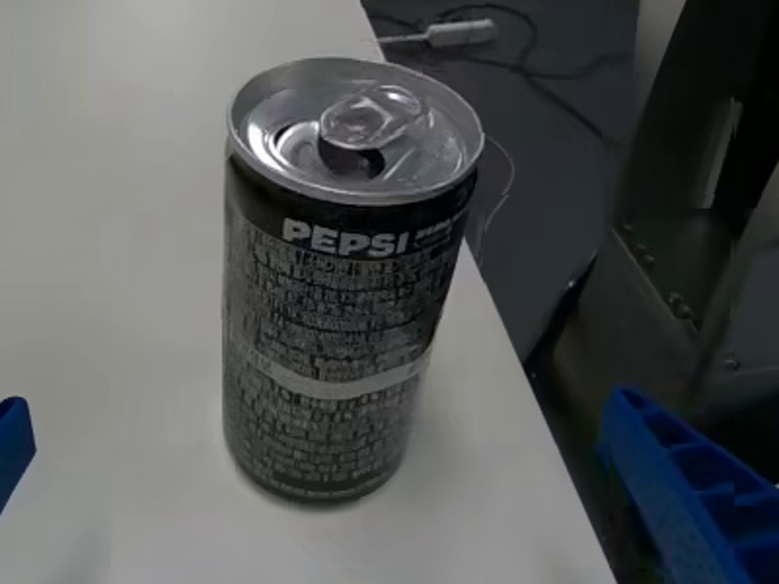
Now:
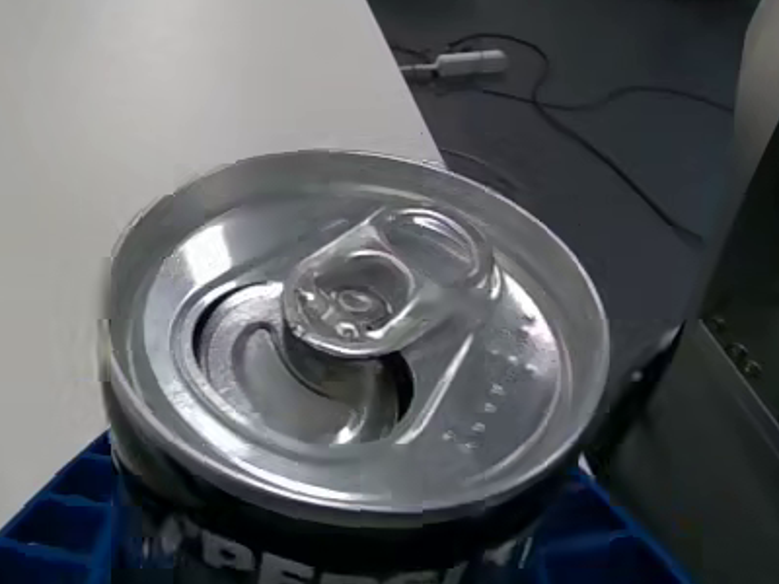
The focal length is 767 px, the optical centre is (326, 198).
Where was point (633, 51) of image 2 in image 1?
[620, 20]
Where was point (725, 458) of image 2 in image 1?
[630, 337]
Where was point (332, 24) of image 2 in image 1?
out of view
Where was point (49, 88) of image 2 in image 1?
[82, 44]
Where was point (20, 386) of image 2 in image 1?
[82, 250]
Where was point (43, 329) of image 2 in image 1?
[95, 215]
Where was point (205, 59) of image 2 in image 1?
[208, 20]
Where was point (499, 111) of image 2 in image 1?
[488, 80]
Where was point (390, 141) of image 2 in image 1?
hidden
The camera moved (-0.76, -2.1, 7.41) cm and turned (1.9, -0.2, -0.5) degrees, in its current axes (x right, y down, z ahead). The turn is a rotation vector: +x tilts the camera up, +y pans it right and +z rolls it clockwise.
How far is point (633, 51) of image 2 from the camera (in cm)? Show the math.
Same point in image 1: (620, 20)
Lens distortion: small
Corrected for the turn = (620, 20) rotated by (-1.9, 0.2, 0.5) degrees = (622, 49)
Shift in x = 622 − 633 = -11 px
Pixels from centre = 622 − 326 = 296 px
Depth = (focal length × move right − pixels from centre × move ahead) ÷ shift = (767 × (-0.76) − 296 × 7.41) ÷ (-11) = (-582.92 − 2193.36) ÷ (-11) = -2776.28 ÷ (-11) = 252.4 cm
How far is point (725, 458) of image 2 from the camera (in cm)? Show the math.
Same point in image 1: (630, 337)
Lens distortion: small
Corrected for the turn = (630, 337) rotated by (-1.9, 0.2, 0.5) degrees = (634, 366)
Shift in y = 366 − 458 = -92 px
Pixels from centre = 366 − 198 = 168 px
Depth = (focal length × move down − pixels from centre × move ahead) ÷ shift = (767 × (-2.1) − 168 × 7.41) ÷ (-92) = (-1610.7 − 1244.88) ÷ (-92) = -2855.58 ÷ (-92) = 31.0 cm
